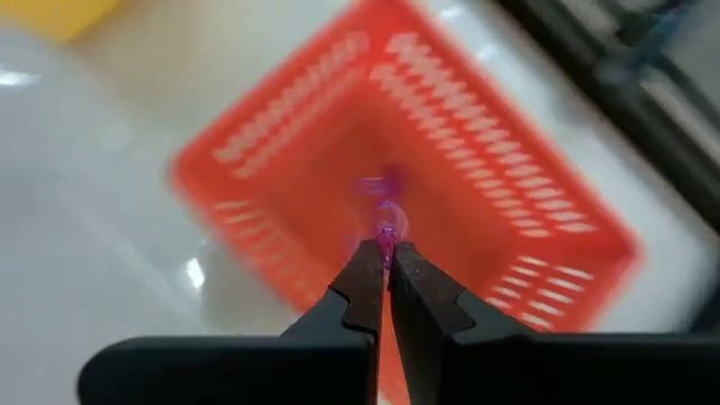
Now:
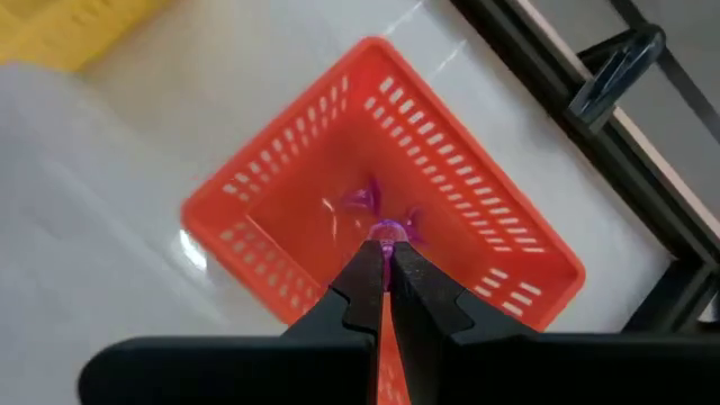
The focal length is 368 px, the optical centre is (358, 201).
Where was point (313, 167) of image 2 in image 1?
[320, 145]
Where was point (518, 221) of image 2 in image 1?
[556, 192]
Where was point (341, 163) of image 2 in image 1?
[351, 141]
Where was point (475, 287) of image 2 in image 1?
[503, 278]
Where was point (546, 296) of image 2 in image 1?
[595, 279]
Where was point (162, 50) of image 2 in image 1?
[157, 23]
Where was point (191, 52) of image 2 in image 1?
[189, 26]
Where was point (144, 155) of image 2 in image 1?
[136, 135]
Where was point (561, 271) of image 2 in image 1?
[613, 249]
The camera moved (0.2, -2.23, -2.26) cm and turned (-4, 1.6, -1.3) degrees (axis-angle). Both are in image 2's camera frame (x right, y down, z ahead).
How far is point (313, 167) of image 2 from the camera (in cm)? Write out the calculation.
Same point in image 1: (320, 145)
Lens distortion: small
Without the rotation = (320, 145) rotated by (4, -1.6, 1.3) degrees = (311, 117)
Parallax in y = 117 - 167 = -50 px
Pixels from centre = 117 - 201 = -84 px
Depth = (focal length * move down - pixels from centre * move ahead) / parallax = (368 * (-2.23) - (-84) * (-2.26)) / (-50) = (-820.64 - 189.84) / (-50) = -1010.48 / (-50) = 20.2 cm
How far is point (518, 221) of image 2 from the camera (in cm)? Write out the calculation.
Same point in image 1: (556, 192)
Lens distortion: small
Without the rotation = (556, 192) rotated by (4, -1.6, 1.3) degrees = (544, 171)
Parallax in y = 171 - 221 = -50 px
Pixels from centre = 171 - 201 = -30 px
Depth = (focal length * move down - pixels from centre * move ahead) / parallax = (368 * (-2.23) - (-30) * (-2.26)) / (-50) = (-820.64 - 67.8) / (-50) = -888.44 / (-50) = 17.8 cm
